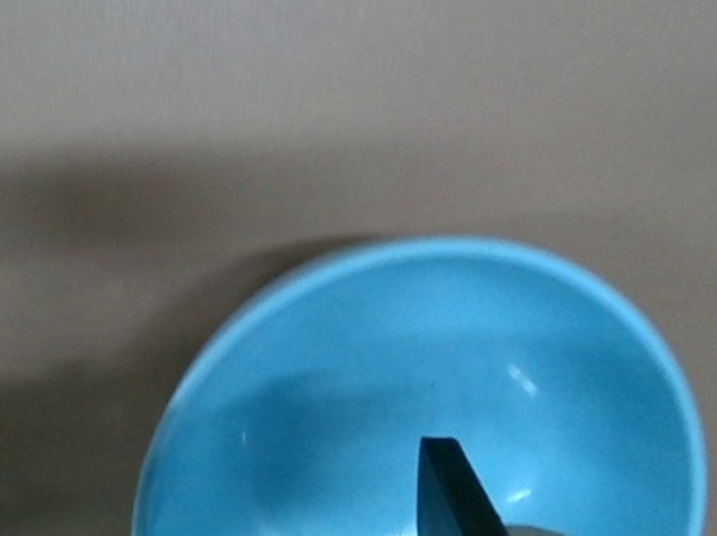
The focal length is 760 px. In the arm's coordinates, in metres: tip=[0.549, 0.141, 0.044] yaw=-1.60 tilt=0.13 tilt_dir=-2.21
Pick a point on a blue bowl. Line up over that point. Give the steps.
Blue bowl: pixel (406, 370)
Where the gripper would land: (206, 428)
Offset right in the image ~ 0.056 m
Offset up in the image ~ 0.000 m
Image right, in the arm's axes = (cos(yaw), sin(yaw)) = (cos(-1.60), sin(-1.60)) = (-0.029, -1.000)
Image up, in the arm's axes = (-sin(yaw), cos(yaw)) = (1.000, -0.029)
Move = offset right * image right + offset up * image up = 0.056 * (-0.029, -1.000) + 0.000 * (1.000, -0.029) = (-0.002, -0.056) m
Goal = tip + move = (0.549, 0.141) + (-0.002, -0.056) = (0.547, 0.085) m
Length of the move = sqrt((-0.002)**2 + (-0.056)**2) = 0.056 m
Already lined up (within 0.02 m)? 0.056 >= 0.02, so no
